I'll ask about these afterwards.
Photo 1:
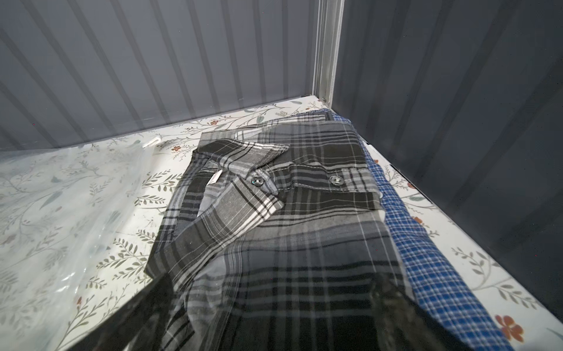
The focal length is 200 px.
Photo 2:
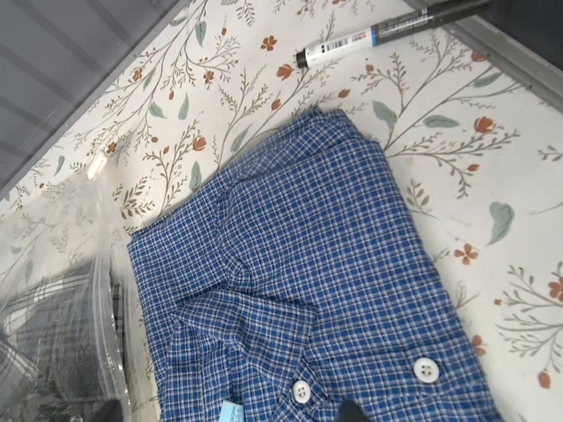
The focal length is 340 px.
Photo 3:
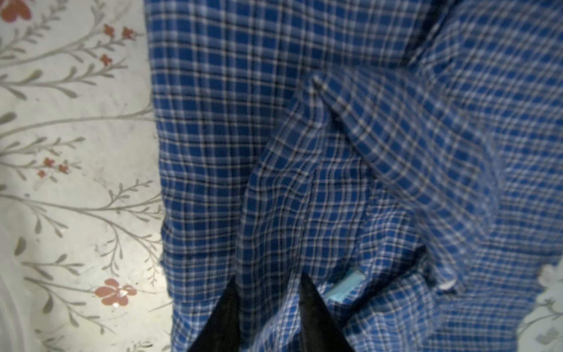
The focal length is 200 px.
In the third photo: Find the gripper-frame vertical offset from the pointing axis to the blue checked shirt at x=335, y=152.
up: 60 mm

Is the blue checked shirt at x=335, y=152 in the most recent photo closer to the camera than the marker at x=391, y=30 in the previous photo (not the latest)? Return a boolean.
true

